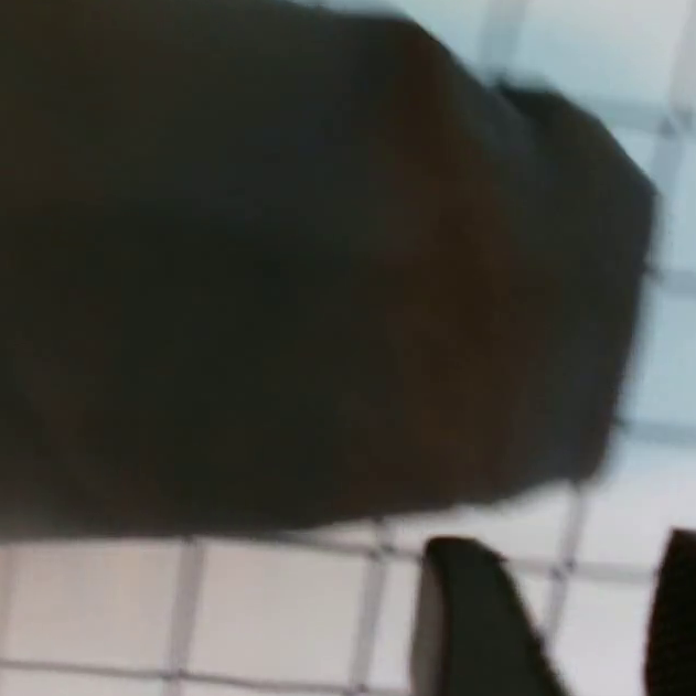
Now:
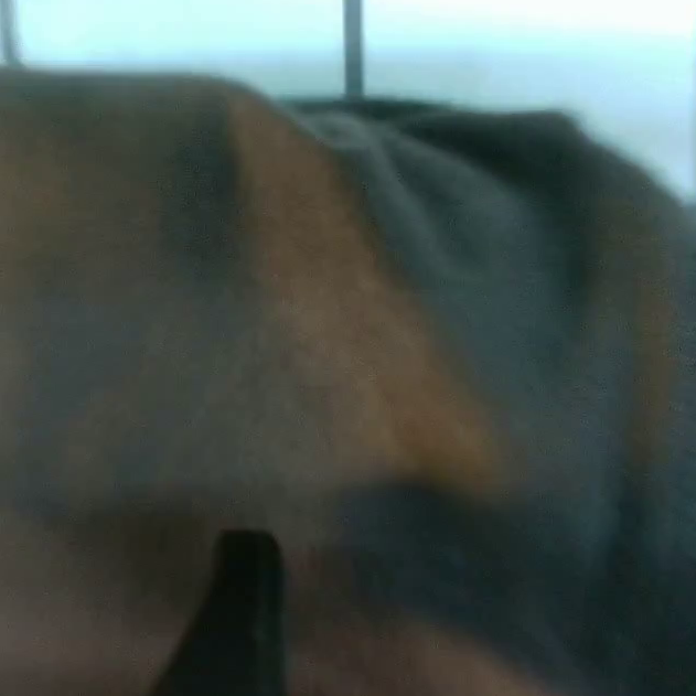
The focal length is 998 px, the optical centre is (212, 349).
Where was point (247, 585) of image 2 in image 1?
on the gripper
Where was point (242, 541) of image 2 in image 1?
on the gripper
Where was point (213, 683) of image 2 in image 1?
on the gripper
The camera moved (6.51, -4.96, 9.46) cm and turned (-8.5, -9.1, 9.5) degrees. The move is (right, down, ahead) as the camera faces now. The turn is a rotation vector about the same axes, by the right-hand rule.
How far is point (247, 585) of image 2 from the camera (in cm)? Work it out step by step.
In image 1: it moves with the camera, so can't triangulate
Estimated depth ≈ 9.7 cm
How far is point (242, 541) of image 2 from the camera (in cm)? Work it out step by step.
In image 1: it moves with the camera, so can't triangulate
Estimated depth ≈ 10.8 cm
